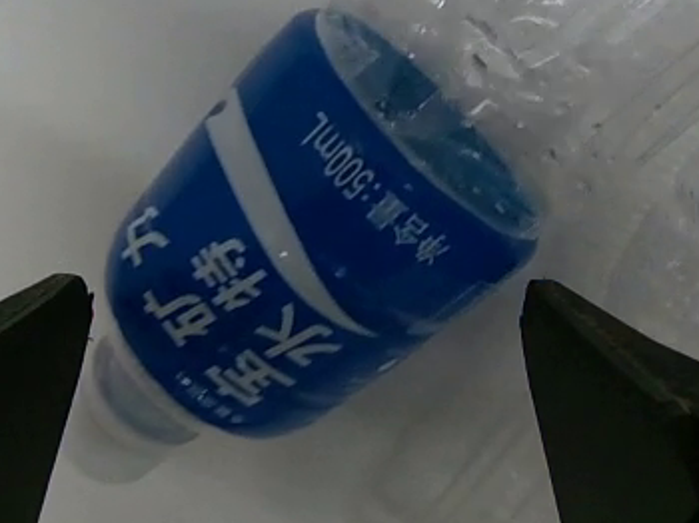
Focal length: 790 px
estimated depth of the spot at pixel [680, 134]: 17.4 centimetres.
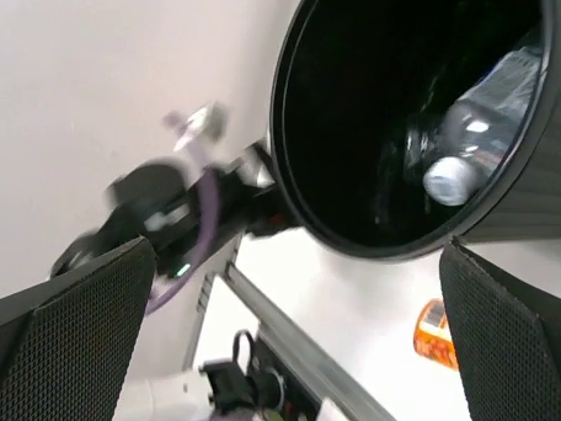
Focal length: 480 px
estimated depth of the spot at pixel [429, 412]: 56.4 centimetres.
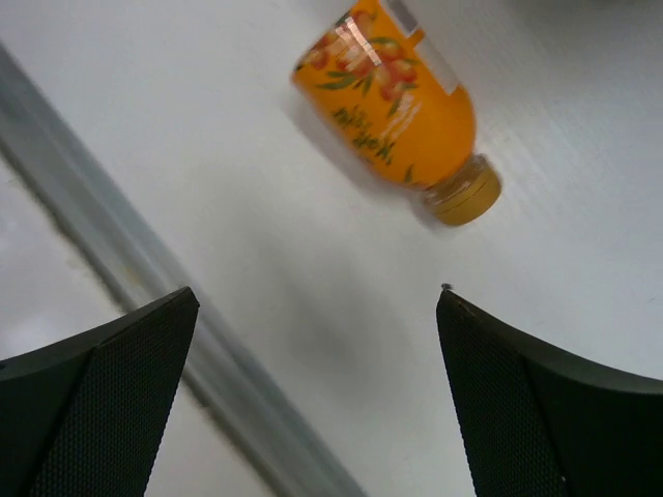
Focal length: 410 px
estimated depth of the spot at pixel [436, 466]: 27.2 centimetres.
